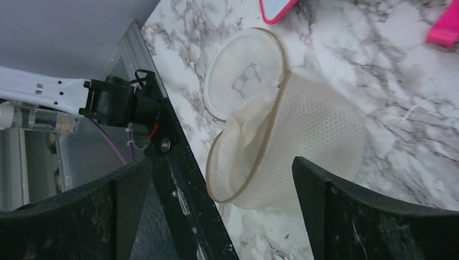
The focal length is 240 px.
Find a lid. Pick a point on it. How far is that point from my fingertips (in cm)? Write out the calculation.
Where the fingertips would meet: pixel (220, 160), depth ≈ 14.9 cm
Lid: pixel (246, 70), depth ≈ 39.3 cm
Ahead = object depth - fingertip depth = 39.3 - 14.9 = 24.4 cm
Right of the fingertips ≈ 3.2 cm
Down from the fingertips ≈ -12.1 cm
Total distance = √(ahead² + right² + down²) = √(24.4² + 3.2² + (-12.1)²) = 27.4 cm
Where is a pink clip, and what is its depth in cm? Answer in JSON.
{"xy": [444, 32], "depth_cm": 23.4}
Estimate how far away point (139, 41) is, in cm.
60.1
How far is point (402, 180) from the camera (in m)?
0.251
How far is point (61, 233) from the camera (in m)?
0.070
